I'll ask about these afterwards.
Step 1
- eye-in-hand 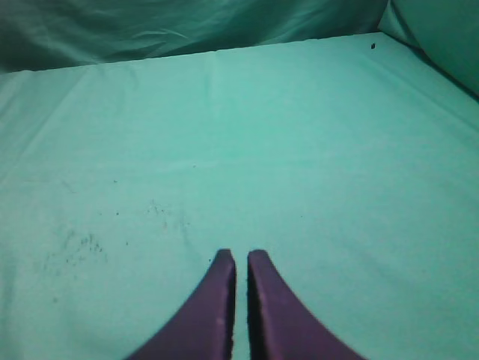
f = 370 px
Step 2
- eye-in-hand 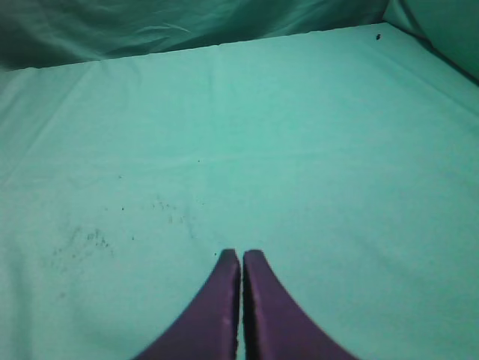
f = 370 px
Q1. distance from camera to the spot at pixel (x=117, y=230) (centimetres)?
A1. About 33.3 cm.

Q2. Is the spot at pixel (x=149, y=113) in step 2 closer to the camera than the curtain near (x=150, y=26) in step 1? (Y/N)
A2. Y.

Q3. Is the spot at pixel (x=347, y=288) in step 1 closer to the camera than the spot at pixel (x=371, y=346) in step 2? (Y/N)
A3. N.

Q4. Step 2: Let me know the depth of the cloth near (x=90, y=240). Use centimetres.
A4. About 32.8 cm.

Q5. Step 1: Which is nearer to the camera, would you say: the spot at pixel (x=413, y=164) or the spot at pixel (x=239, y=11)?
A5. The spot at pixel (x=413, y=164).

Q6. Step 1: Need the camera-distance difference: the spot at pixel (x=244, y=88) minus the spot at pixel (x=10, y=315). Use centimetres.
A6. About 27.6 cm.

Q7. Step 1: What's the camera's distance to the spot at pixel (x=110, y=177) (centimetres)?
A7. About 40.5 cm.

